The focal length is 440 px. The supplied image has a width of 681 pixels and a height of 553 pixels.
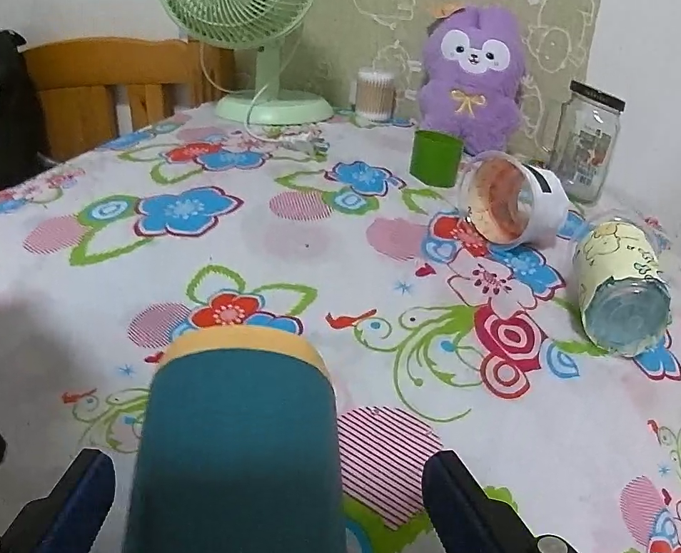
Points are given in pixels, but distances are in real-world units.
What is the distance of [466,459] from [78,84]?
1.01m

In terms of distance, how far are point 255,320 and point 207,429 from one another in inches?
4.97

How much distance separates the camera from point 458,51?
51.5 cm

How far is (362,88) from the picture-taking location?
2.032 ft

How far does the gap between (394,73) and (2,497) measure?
27.29 inches

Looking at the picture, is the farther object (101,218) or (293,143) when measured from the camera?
(293,143)

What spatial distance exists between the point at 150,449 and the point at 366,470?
0.302 ft

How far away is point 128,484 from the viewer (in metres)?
0.14

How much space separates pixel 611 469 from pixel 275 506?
0.18 meters

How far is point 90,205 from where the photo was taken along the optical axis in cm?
33.8

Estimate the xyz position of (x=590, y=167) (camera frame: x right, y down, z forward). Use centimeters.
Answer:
(30.4, -13.9, 45.8)

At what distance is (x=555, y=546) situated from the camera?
0.226 feet

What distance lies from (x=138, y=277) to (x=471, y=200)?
0.27 m

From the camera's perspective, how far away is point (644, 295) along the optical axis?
221mm

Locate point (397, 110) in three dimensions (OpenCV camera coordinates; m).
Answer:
(0.098, -0.264, 0.665)

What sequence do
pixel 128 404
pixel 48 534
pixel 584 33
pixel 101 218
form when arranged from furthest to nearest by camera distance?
pixel 584 33 > pixel 101 218 > pixel 128 404 > pixel 48 534

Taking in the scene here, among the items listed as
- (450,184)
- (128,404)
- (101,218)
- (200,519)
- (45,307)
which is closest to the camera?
(200,519)

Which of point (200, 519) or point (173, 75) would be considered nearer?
point (200, 519)

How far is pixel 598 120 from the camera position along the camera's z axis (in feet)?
1.42

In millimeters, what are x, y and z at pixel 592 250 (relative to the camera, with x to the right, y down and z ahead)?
(170, -23, 260)

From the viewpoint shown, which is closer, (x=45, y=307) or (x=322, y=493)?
(x=322, y=493)

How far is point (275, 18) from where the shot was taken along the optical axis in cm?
47.1

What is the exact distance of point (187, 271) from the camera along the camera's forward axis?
26.8 centimetres
